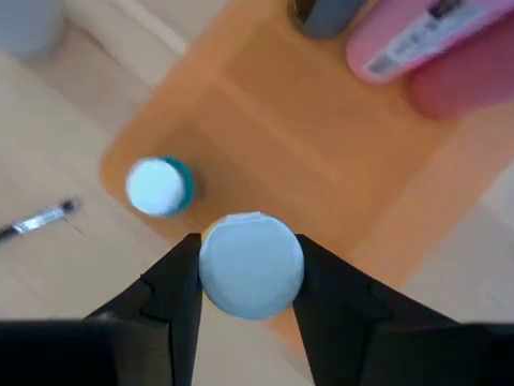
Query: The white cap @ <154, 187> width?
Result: I'd say 29mm.
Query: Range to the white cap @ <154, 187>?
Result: Roughly 169mm from the viewpoint.
